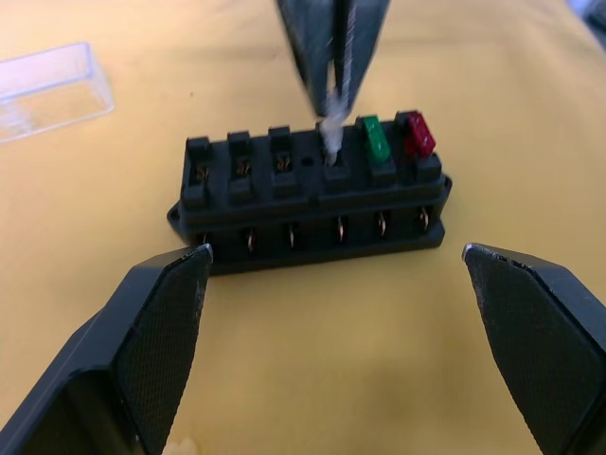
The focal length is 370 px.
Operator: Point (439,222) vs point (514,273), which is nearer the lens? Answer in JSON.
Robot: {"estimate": "point (514,273)"}
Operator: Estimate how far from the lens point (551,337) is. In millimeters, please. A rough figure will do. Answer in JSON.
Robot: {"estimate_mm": 66}
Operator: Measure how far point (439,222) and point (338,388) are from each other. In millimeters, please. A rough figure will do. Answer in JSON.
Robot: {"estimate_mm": 67}
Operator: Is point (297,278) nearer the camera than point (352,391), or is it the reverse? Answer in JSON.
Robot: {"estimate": "point (352,391)"}
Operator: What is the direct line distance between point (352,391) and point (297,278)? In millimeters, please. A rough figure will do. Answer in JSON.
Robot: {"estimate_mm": 43}
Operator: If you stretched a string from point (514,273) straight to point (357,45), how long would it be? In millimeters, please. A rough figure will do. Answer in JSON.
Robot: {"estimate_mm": 70}
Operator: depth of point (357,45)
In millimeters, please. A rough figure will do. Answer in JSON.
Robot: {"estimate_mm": 100}
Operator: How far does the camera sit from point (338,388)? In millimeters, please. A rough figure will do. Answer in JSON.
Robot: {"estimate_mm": 109}
